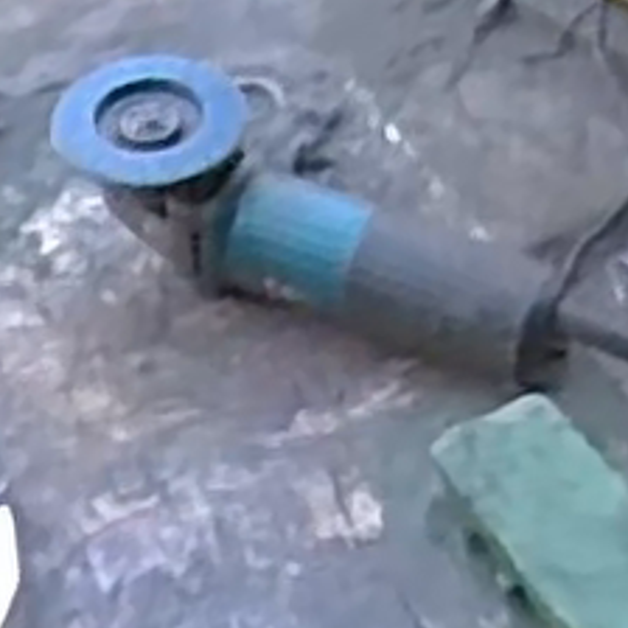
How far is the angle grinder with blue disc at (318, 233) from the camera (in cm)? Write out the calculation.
Edge pixels: (61, 94), (511, 373)
True size: about 26.7 cm
Size in the image = sqrt((511 - 61)^2 + (373 - 94)^2) = 529 px
Focal length: about 1780 px
Depth = focal length * true size / size in the image = 1780 * 26.7 / 529 = 89.8 cm
